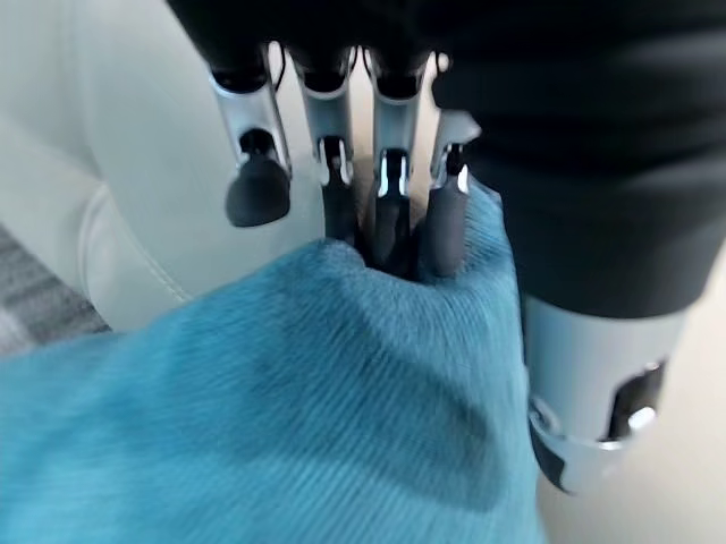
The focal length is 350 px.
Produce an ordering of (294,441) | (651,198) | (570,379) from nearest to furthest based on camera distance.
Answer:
1. (651,198)
2. (570,379)
3. (294,441)

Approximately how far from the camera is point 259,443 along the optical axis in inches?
3.66

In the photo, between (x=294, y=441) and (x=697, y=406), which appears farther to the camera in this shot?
(x=697, y=406)

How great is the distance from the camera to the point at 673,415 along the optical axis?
14.0cm

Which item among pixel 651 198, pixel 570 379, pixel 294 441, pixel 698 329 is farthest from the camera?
pixel 698 329

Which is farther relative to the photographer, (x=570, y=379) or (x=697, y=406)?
(x=697, y=406)

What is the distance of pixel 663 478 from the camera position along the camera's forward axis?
0.140m

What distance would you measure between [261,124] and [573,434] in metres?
0.115

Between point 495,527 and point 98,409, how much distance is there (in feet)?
0.381

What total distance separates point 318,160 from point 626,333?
11.4 cm

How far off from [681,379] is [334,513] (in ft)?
0.466

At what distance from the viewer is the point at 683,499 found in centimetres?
13.9

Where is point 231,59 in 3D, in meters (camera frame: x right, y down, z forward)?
(-0.033, -0.056, 0.086)

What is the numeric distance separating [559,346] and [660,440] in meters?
0.121

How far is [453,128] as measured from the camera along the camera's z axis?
115 mm

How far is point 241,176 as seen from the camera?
0.353 feet

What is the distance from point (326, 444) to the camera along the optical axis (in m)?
0.091

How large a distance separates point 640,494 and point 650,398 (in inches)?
4.45

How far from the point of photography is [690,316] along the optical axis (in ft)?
0.454

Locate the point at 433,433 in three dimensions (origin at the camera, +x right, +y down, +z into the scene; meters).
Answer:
(0.016, 0.037, 0.093)

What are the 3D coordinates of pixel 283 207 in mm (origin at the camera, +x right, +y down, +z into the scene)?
(-27, -26, 110)

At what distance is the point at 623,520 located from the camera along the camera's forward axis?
142 millimetres
